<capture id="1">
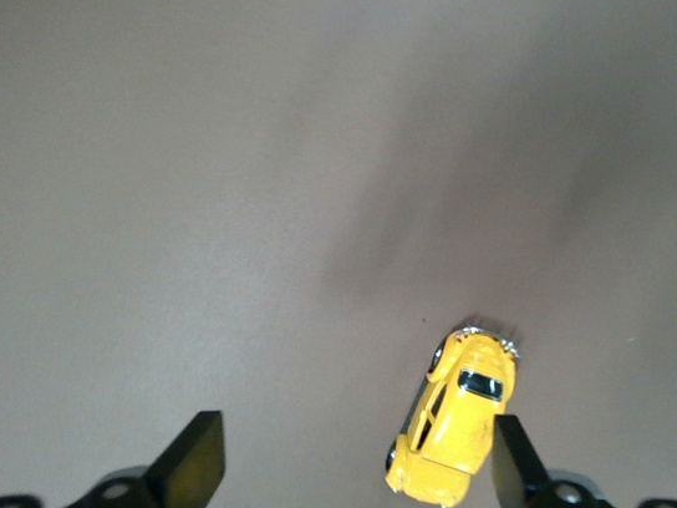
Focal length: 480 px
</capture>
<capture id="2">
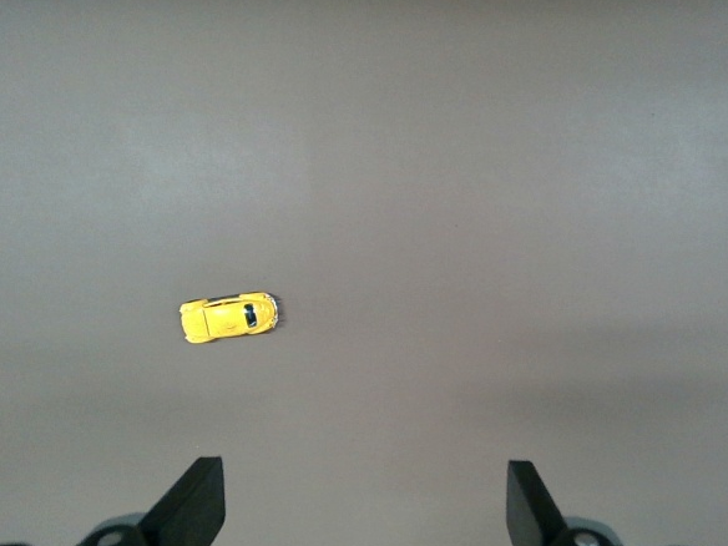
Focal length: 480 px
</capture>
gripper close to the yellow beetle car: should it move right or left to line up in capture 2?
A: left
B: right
A
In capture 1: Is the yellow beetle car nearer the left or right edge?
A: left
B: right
B
